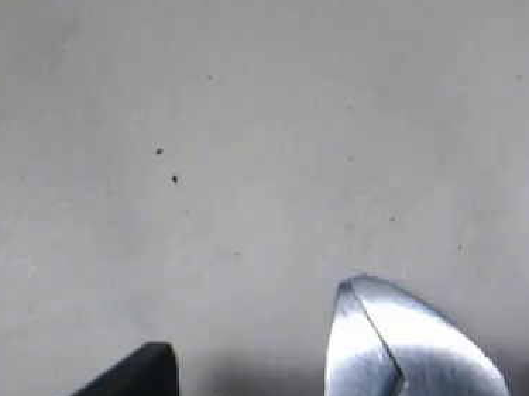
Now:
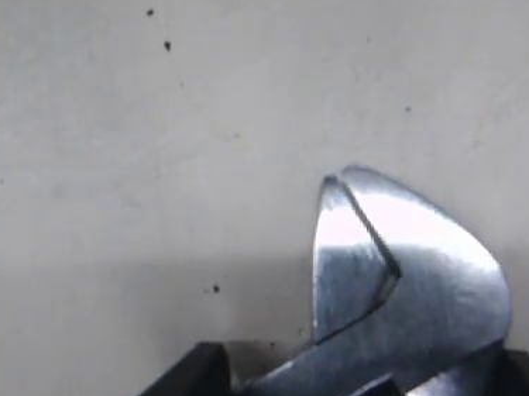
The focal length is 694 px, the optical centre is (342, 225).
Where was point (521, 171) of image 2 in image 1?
[505, 271]
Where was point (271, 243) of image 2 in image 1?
[272, 353]
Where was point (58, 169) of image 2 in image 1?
[78, 296]
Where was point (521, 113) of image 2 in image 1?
[500, 216]
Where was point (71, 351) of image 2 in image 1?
out of view
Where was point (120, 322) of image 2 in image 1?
out of view
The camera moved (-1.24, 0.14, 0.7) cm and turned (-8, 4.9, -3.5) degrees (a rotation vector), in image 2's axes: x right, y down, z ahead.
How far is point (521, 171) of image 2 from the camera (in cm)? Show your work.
In image 1: (505, 271)
Lens distortion: small
With the camera's turn undone = (505, 271) rotated by (8, -4.9, 3.5) degrees = (443, 182)
Parallax in x = 443 − 521 = -78 px
Pixels from centre = 443 − 342 = 101 px
Depth = (focal length × move right − pixels from centre × move ahead) ÷ parallax = (694 × (-1.24) − 101 × 0.7) ÷ (-78) = (-860.56 − 70.7) ÷ (-78) = -931.26 ÷ (-78) = 11.9 cm
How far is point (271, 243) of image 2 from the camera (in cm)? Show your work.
In image 1: (272, 353)
Lens distortion: small
With the camera's turn undone = (272, 353) rotated by (8, -4.9, 3.5) degrees = (208, 249)
Parallax in x = 208 − 271 = -63 px
Pixels from centre = 208 − 342 = -134 px
Depth = (focal length × move right − pixels from centre × move ahead) ÷ parallax = (694 × (-1.24) − (-134) × 0.7) ÷ (-63) = (-860.56 − (-93.8)) ÷ (-63) = -766.76 ÷ (-63) = 12.2 cm
